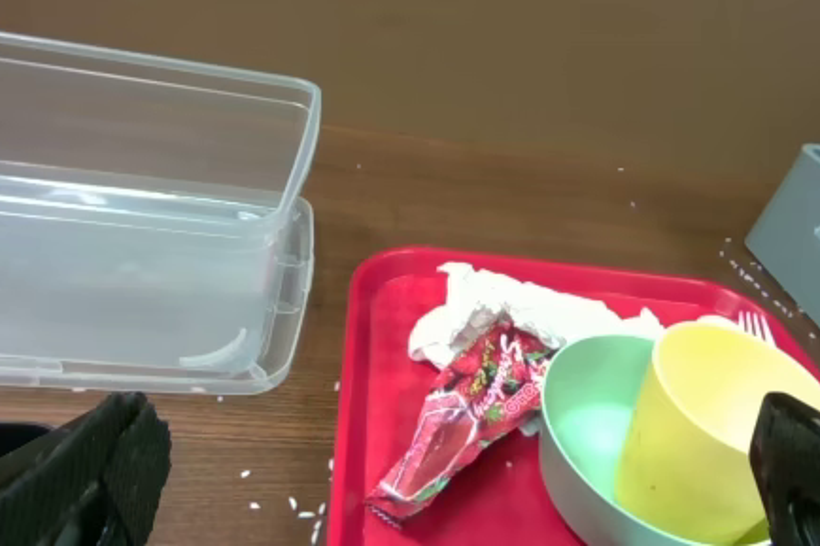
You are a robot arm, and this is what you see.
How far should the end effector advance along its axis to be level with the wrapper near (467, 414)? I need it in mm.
I'd say 157 millimetres.
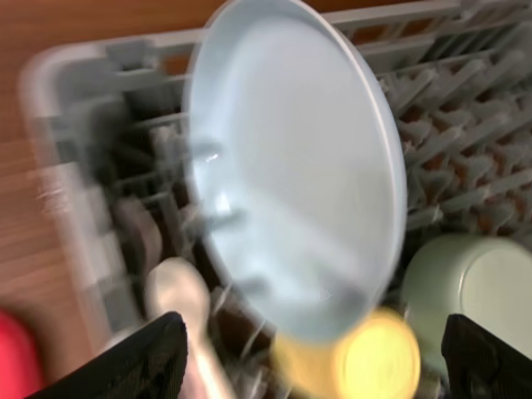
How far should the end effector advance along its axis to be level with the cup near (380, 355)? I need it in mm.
I'd say 72 millimetres.
